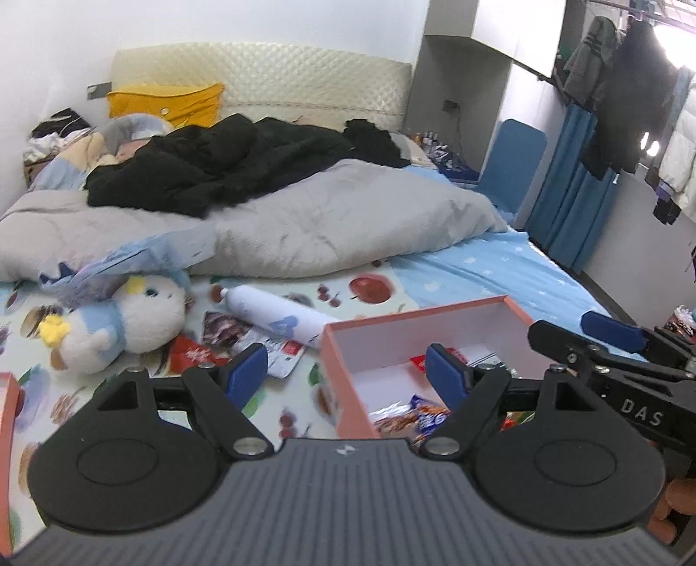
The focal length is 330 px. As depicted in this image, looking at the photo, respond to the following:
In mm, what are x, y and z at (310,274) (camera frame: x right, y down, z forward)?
(-73, 3, 644)

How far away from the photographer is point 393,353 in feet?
1.61

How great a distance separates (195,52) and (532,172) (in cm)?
196.9

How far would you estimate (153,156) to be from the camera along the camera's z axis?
0.63 meters

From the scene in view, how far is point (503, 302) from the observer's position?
1.714ft

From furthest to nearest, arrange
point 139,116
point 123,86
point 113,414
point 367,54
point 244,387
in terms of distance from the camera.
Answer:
point 367,54 → point 123,86 → point 139,116 → point 244,387 → point 113,414

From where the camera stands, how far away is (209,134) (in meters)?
0.77

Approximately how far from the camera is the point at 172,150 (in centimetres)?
68.7

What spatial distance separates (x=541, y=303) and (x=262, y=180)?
2.499 ft

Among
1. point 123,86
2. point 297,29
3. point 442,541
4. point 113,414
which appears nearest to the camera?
point 442,541

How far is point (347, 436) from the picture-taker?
35.7 cm

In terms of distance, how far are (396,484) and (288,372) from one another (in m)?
0.42

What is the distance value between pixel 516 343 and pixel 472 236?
1.606 ft

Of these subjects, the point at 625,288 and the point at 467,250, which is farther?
the point at 625,288

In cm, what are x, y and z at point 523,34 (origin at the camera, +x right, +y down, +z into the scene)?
(104.3, -141.9, 132.4)

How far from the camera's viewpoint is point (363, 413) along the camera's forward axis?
307 mm

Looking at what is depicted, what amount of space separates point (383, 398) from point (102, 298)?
0.46 meters

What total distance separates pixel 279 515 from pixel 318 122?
196.9cm

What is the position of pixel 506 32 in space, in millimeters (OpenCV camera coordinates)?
(910, -1376, 1304)

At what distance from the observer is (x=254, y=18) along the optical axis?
1.36 m

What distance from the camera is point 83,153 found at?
0.90 metres

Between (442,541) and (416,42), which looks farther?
(416,42)

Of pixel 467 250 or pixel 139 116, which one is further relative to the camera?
pixel 139 116
